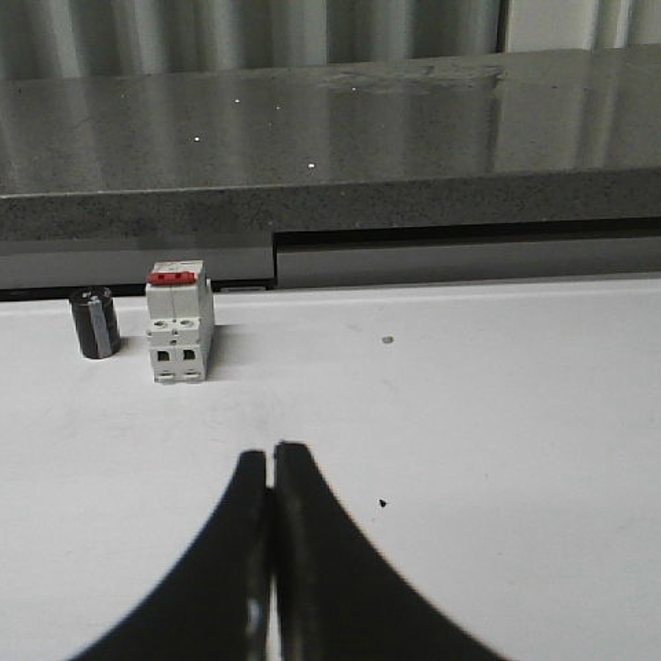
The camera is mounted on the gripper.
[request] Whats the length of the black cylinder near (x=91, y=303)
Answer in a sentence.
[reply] The real-world length of the black cylinder near (x=91, y=303) comes to approximately 5.2 centimetres.
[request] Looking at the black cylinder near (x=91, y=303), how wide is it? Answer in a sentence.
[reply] Measured across, the black cylinder near (x=91, y=303) comes to 2.8 centimetres.
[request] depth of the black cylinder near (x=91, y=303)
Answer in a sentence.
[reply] Relative to the camera, the black cylinder near (x=91, y=303) sits at a depth of 47.9 centimetres.
